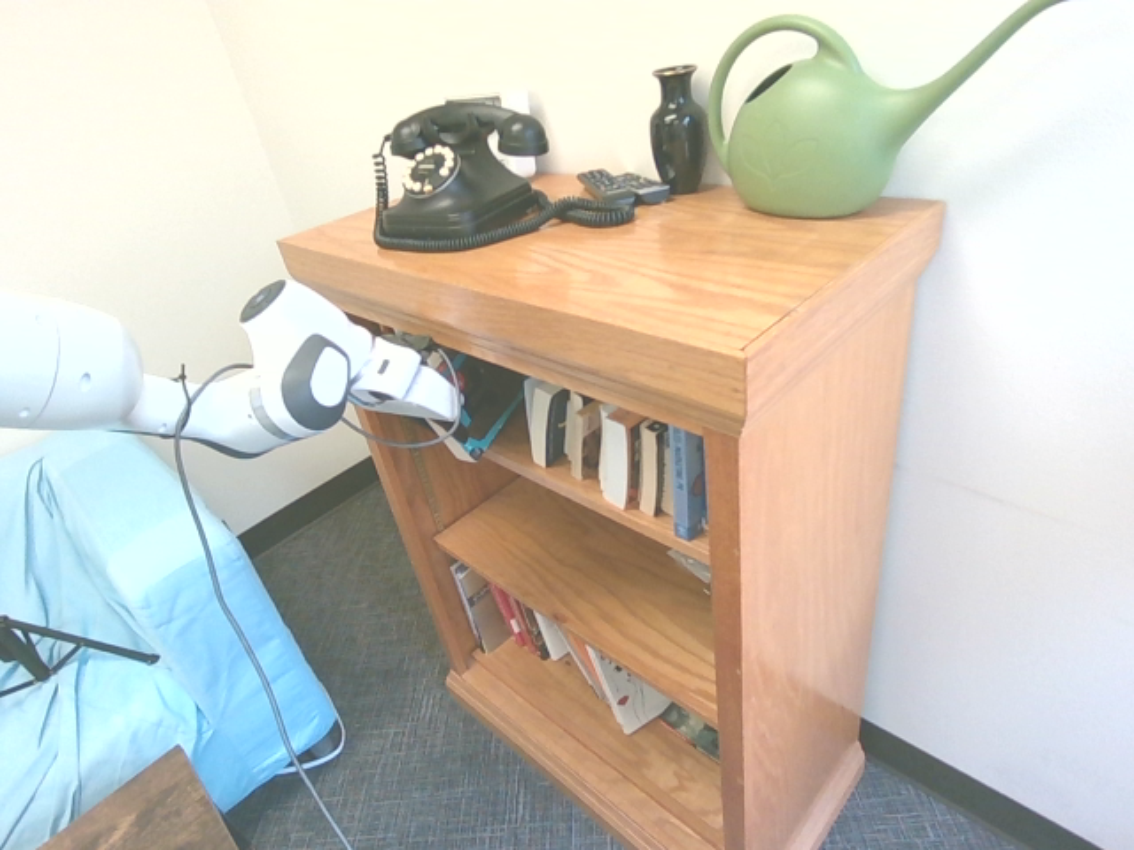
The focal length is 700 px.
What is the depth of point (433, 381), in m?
0.853
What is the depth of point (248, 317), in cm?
75.3
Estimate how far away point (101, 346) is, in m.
0.562
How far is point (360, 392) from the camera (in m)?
0.843
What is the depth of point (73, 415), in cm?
56.0
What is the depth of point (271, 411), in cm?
73.6
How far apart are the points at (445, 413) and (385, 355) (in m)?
0.101
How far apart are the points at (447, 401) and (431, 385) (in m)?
0.030
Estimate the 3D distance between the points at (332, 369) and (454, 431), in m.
0.252
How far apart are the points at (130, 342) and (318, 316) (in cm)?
21.7
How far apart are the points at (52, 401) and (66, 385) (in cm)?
1.6
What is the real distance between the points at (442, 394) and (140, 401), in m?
0.317
